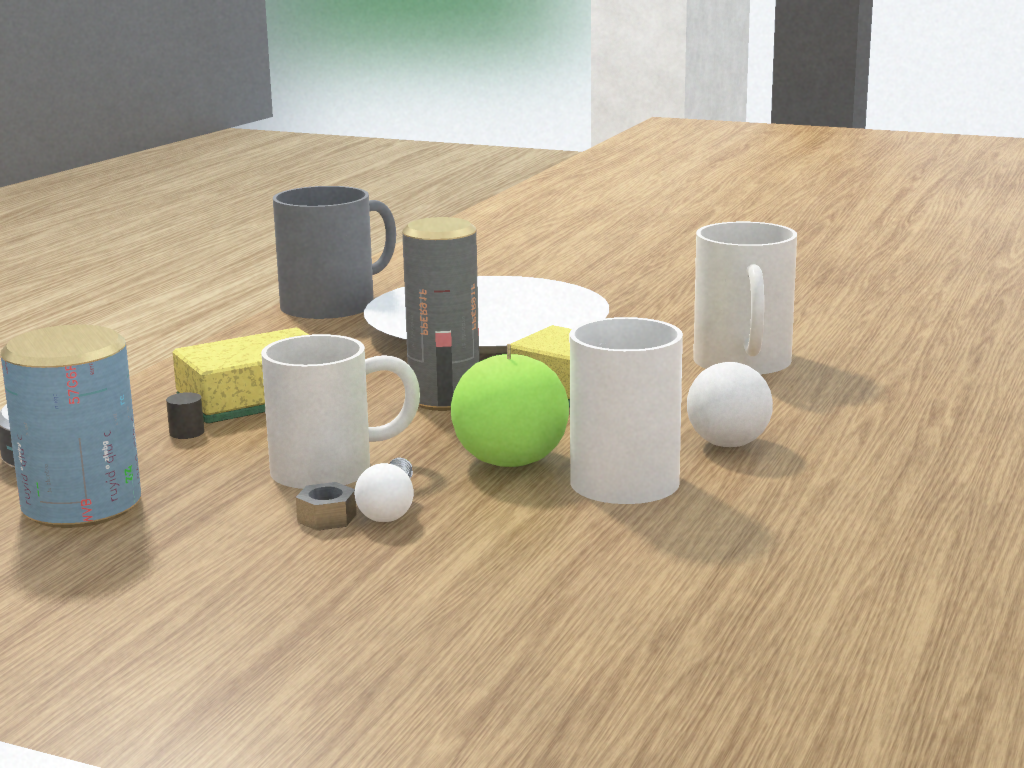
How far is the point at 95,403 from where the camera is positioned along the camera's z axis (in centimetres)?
94.3

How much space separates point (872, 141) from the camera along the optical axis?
2.107m

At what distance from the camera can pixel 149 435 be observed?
1.112 m

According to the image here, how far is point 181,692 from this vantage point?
30.57 inches

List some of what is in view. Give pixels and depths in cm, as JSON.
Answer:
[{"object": "nut", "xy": [326, 506], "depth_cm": 95.1}]

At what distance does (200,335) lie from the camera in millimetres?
3830

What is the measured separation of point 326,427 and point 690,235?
2.376 feet

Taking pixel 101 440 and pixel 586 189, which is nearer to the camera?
pixel 101 440

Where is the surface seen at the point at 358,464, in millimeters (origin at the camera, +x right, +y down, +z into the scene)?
(-100, 52, 1026)

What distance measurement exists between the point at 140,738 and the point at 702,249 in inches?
24.71

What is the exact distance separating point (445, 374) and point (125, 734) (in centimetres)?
45.1

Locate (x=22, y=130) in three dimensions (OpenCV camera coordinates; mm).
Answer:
(-1729, -895, 5558)

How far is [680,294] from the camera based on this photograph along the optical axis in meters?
1.428

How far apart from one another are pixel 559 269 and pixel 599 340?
0.506 m

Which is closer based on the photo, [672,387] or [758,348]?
[672,387]

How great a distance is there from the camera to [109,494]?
0.964 m

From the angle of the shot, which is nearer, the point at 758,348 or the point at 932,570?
the point at 932,570

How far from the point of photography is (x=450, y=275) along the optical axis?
1.113 metres
